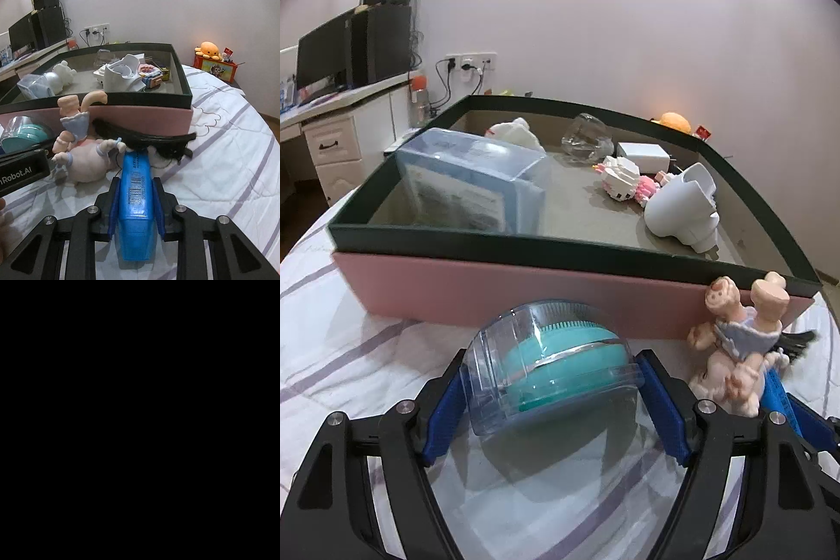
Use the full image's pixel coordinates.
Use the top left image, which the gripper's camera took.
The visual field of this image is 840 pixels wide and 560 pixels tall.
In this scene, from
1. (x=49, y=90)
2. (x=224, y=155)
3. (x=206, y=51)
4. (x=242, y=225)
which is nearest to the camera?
(x=242, y=225)

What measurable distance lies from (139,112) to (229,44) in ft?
4.405

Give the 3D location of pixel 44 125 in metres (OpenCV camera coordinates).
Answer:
(-0.107, -0.018, 0.139)

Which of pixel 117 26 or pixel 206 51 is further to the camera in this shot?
pixel 117 26

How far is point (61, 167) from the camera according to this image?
0.458 feet

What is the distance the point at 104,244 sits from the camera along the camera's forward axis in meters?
0.090

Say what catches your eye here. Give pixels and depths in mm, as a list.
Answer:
- striped bedsheet [245,149]: 143 mm
- barcode [135,196]: 96 mm
- dark-rimmed box [185,87]: 131 mm

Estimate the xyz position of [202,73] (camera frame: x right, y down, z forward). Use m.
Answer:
(0.136, -0.144, 0.276)

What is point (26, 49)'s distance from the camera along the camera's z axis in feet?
3.405

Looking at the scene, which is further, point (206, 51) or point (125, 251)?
point (206, 51)

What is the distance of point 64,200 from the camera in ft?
0.376

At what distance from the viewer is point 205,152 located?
0.143 metres

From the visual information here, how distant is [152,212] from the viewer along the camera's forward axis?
3.50 inches

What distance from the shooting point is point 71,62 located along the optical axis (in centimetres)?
30.6

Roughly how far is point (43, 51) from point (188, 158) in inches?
47.22

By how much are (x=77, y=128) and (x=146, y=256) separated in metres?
0.109

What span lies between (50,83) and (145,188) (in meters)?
0.234

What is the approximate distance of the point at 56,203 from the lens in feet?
0.366
